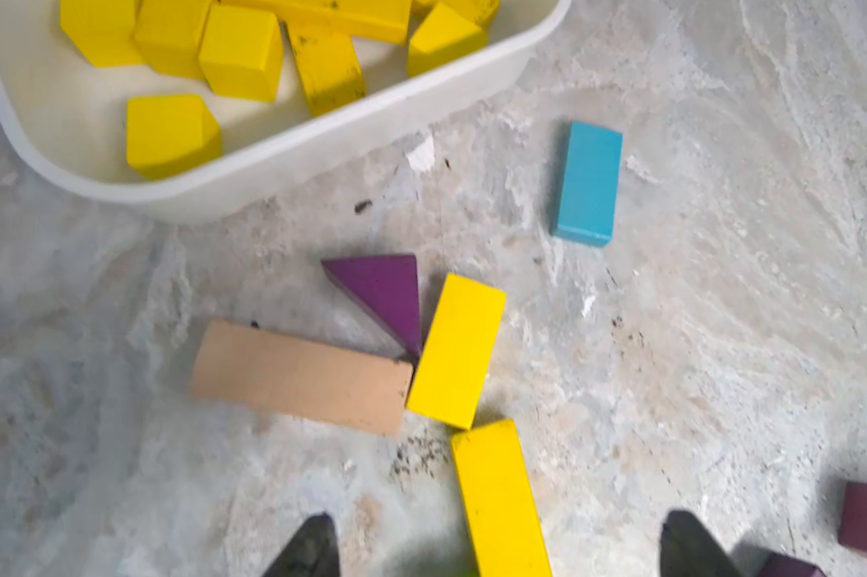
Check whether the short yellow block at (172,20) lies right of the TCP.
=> No
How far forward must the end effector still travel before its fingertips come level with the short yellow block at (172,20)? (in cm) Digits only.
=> 20.8
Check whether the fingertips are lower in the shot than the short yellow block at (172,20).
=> Yes
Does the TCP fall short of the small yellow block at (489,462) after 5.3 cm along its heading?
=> Yes
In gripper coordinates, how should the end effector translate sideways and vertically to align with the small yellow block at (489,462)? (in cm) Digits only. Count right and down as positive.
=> (-0.4, 10.8)
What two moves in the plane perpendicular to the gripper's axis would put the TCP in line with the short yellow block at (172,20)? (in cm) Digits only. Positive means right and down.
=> (-15.3, -4.8)
